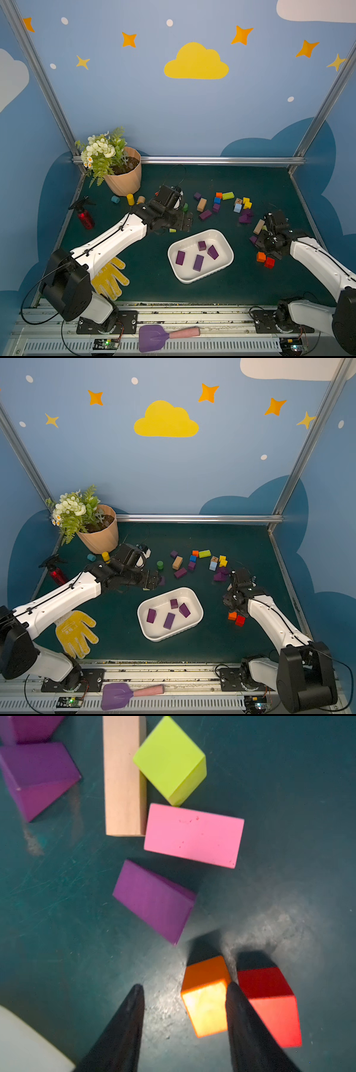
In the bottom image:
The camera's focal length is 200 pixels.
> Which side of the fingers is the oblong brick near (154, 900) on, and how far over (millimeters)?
18 mm left
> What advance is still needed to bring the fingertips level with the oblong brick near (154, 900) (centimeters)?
5 cm
